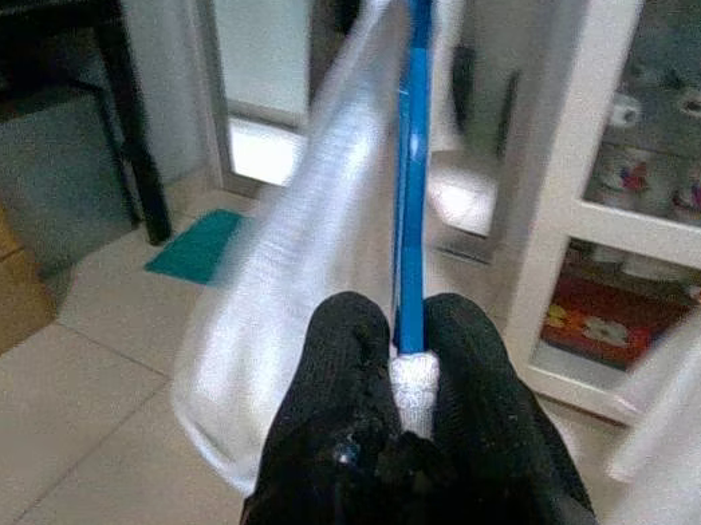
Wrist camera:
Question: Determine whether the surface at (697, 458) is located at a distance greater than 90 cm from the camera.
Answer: no

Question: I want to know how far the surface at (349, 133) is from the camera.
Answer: 14.2 cm

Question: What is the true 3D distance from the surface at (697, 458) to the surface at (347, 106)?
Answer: 35.5 cm

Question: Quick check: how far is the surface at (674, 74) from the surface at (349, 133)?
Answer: 82.0 cm

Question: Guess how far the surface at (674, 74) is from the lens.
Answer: 77.3 cm

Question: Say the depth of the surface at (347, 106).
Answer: 14.2 cm

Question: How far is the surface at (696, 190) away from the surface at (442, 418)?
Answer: 89.6 cm

